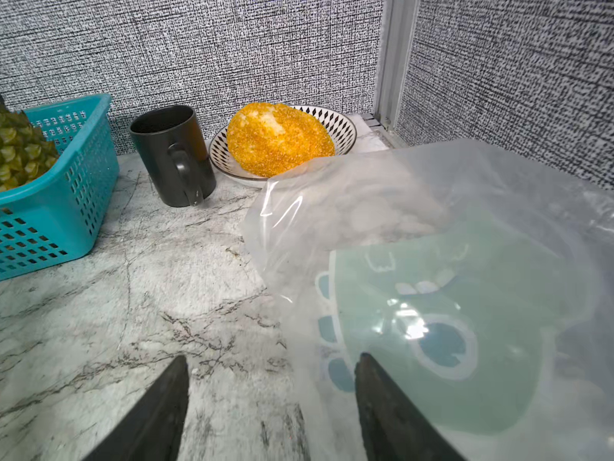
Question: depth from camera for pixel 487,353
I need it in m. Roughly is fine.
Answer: ~0.20 m

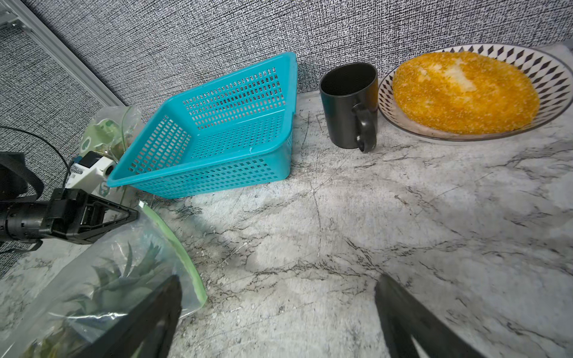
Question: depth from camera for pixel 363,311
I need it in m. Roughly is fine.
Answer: ~0.21 m

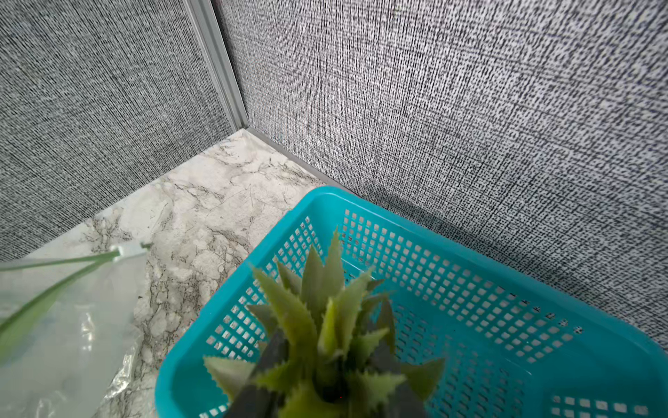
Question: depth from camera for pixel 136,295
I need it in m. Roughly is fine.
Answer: ~0.36 m

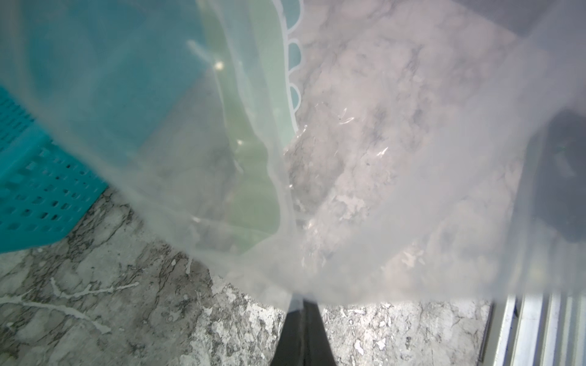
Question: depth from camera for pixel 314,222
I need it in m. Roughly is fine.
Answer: ~0.23 m

